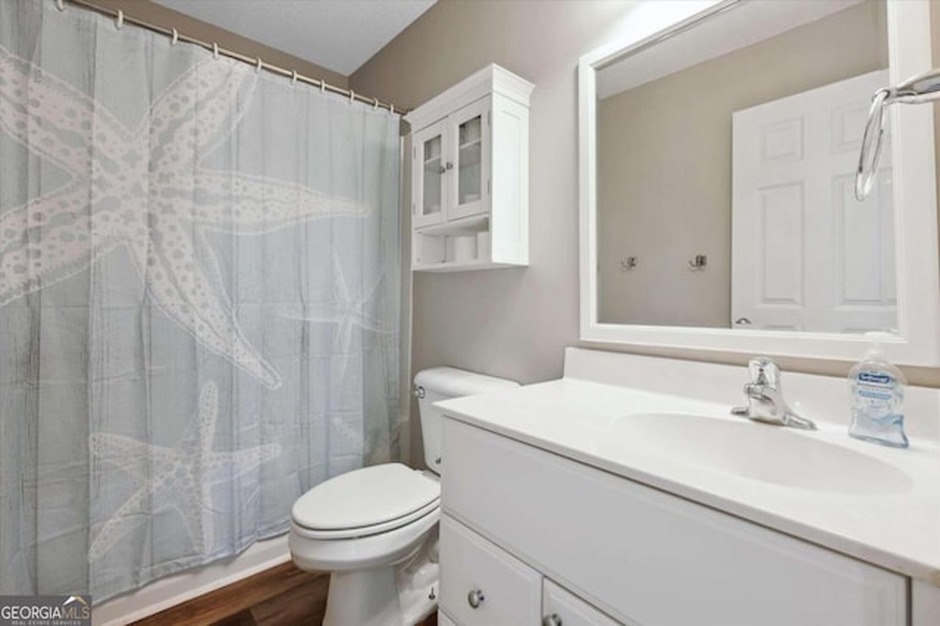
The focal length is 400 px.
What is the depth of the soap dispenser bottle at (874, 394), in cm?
69.1
